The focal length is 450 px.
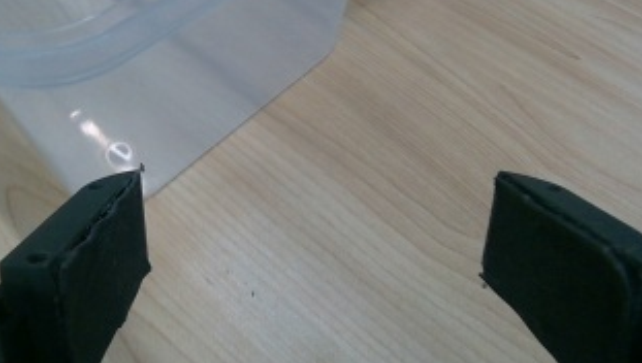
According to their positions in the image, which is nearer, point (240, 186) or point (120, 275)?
point (120, 275)

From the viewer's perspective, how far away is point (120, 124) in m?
0.212

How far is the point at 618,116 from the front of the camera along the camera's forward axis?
270 millimetres

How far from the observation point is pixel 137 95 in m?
0.222

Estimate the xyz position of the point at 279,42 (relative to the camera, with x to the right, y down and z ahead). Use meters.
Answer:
(-0.024, -0.081, 0.257)

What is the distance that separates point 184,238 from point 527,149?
181 millimetres

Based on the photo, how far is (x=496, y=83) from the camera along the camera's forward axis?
0.880 ft

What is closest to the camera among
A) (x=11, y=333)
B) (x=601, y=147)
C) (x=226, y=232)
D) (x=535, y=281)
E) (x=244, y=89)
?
(x=11, y=333)

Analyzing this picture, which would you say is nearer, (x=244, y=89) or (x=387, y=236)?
(x=387, y=236)

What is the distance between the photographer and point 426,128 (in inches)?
9.57

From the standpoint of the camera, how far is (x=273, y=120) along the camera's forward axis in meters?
0.229

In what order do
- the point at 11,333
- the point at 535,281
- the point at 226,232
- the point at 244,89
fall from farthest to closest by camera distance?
the point at 244,89
the point at 226,232
the point at 535,281
the point at 11,333

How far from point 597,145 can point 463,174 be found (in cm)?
8.3

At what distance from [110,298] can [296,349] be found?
11.3 cm

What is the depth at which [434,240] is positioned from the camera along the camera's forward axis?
21.1 centimetres

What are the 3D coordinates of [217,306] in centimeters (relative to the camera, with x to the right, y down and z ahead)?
(-4.2, 5.0, 17.9)

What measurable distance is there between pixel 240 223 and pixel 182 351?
5.7 cm

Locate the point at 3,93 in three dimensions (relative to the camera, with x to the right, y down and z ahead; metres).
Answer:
(-0.160, -0.044, 0.209)

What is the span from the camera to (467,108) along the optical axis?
255 mm

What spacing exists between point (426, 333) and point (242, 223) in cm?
8.9

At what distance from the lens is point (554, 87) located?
10.78 inches

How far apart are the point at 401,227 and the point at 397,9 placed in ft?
0.500
